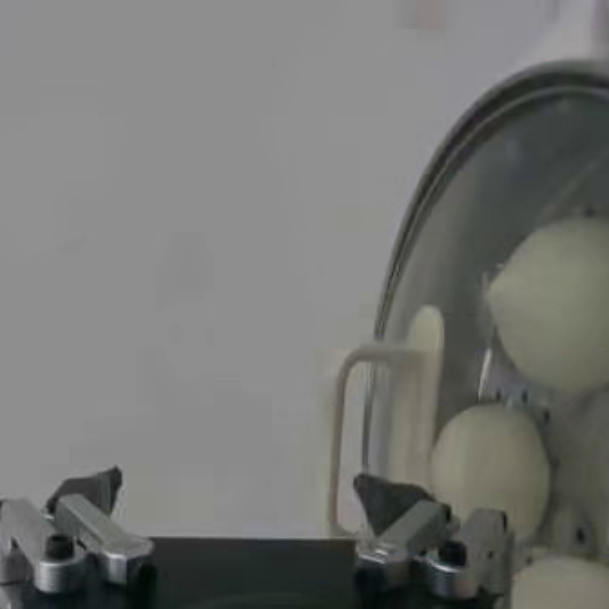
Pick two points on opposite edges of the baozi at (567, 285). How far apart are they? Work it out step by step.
True span ≈ 7.7 cm
Edge pixels: (545, 225), (605, 385)
Span in the image = √((605 - 545)² + (385 - 225)²) = 171 px
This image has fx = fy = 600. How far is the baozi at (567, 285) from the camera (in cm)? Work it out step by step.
Depth = focal length × true span / span in the image = 600 × 7.7 / 171 = 27.0 cm
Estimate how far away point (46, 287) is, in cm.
55.5
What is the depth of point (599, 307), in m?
0.253
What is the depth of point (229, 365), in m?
0.556
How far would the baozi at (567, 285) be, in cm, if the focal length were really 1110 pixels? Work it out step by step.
Depth = focal length × true span / span in the image = 1110 × 7.7 / 171 = 50.0 cm
